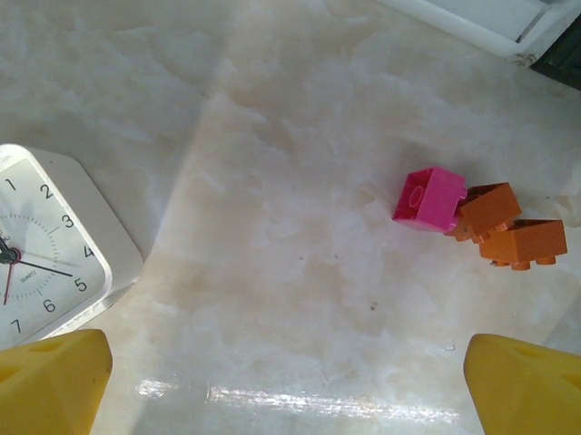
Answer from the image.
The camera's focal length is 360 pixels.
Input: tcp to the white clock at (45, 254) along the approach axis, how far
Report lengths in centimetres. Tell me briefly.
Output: 7.6 centimetres or so.
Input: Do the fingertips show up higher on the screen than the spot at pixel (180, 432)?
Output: Yes.
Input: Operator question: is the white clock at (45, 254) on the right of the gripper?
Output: no
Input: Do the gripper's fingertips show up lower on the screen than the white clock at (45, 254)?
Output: Yes.
